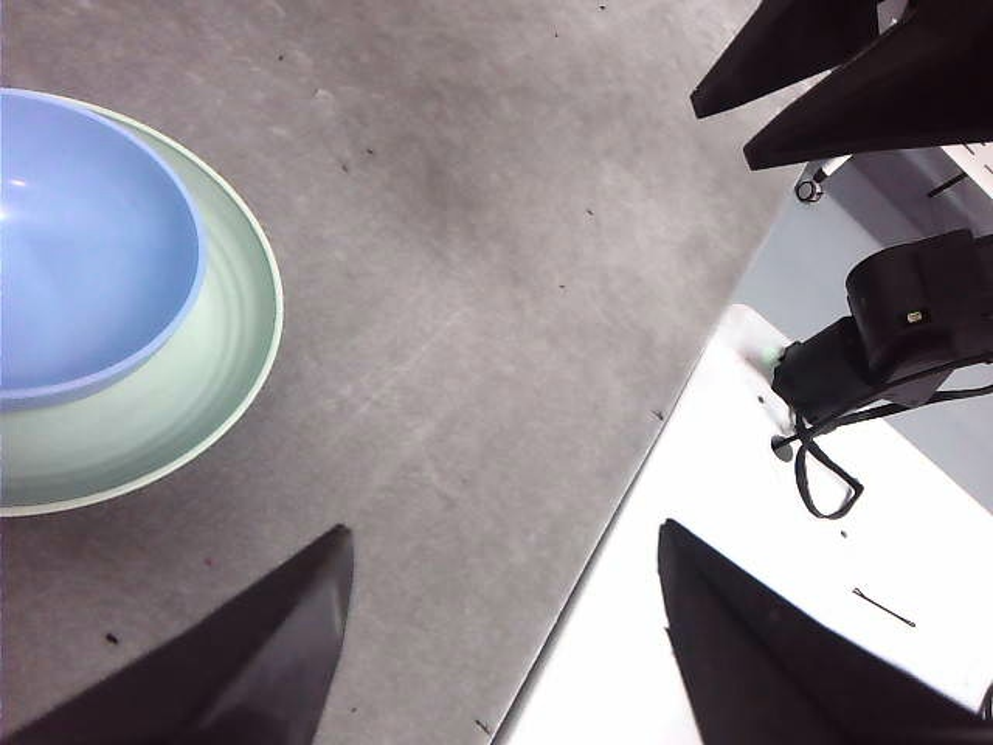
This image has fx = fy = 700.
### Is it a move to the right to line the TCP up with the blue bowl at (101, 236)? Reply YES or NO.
NO

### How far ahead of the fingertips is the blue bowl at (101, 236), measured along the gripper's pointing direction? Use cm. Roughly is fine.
20

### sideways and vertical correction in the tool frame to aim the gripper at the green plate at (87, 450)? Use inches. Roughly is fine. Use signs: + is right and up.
-7, -2

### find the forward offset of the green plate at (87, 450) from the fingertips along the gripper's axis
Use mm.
144

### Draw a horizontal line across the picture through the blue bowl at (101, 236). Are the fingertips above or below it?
below

